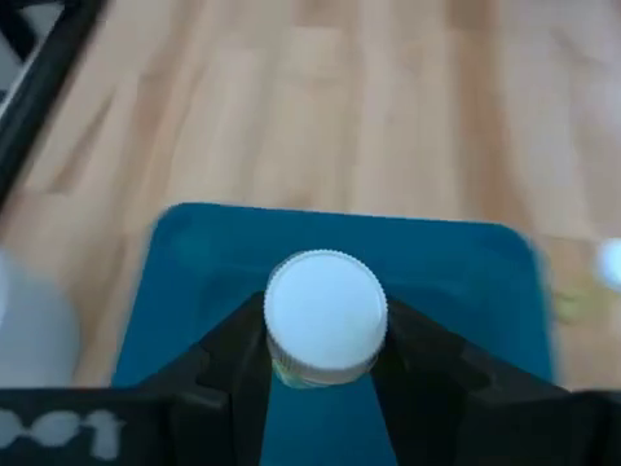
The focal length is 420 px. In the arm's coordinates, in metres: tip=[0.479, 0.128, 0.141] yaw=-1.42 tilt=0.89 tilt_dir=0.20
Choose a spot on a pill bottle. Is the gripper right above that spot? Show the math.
Pill bottle: at (324, 315)
Spot straight below the gripper: (323, 309)
Offset right in the image: about 0.000 m
Offset up in the image: about -0.009 m
Image right, in the arm's axes = (cos(yaw), sin(yaw)) = (cos(-1.42), sin(-1.42)) = (0.150, -0.989)
Image up, in the arm's axes = (-sin(yaw), cos(yaw)) = (0.989, 0.150)
Move = offset right * image right + offset up * image up = 0.000 * (0.150, -0.989) + (-0.009) * (0.989, 0.150) = (-0.009, -0.001) m
New position = tip + move = (0.479, 0.128) + (-0.009, -0.001) = (0.470, 0.127) m
Distance to move = sqrt((-0.009)^2 + (-0.001)^2) = 0.009 m
Lined up (within 0.02 m)? 0.009 < 0.02, so yes
